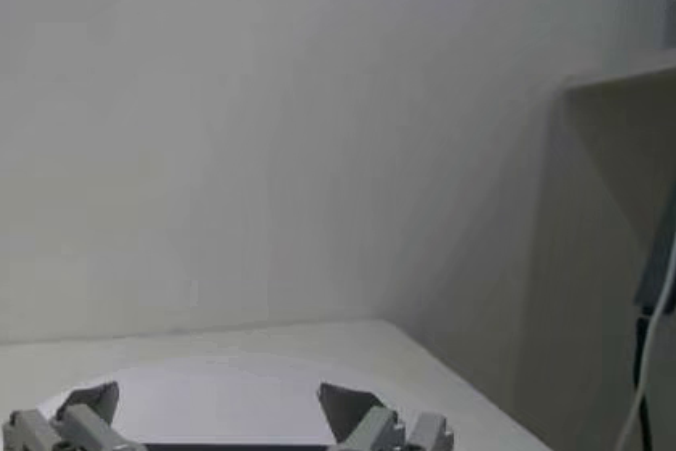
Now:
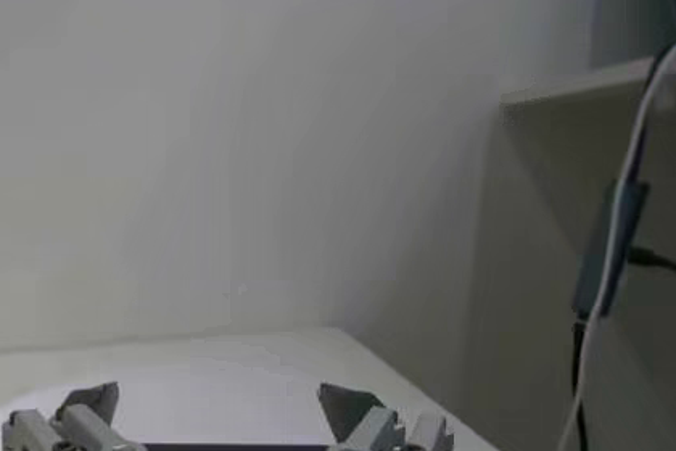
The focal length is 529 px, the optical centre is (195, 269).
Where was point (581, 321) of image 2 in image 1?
[645, 316]
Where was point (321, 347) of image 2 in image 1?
[366, 339]
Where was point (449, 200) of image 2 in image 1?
[503, 190]
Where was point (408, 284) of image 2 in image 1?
[457, 276]
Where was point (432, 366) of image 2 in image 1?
[482, 359]
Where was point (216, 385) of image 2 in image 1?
[261, 376]
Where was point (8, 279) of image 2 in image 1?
[62, 272]
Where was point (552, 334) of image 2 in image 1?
[614, 327]
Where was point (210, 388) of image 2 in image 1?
[255, 379]
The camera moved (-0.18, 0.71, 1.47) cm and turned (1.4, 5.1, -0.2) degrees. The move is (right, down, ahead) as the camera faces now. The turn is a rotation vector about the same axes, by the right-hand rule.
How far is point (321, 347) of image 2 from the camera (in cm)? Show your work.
In image 1: (366, 339)
Lens distortion: small
Corrected for the turn = (366, 339) rotated by (-1.4, -5.1, 0.2) degrees = (316, 351)
Shift in x = 316 - 321 = -5 px, too small to triangulate
Depth ~ 61.0 cm
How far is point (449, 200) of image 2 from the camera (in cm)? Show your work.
In image 1: (503, 190)
Lens distortion: small
Corrected for the turn = (503, 190) rotated by (-1.4, -5.1, 0.2) degrees = (442, 207)
Shift in x = 442 - 449 = -7 px, too small to triangulate
Depth ~ 67.5 cm
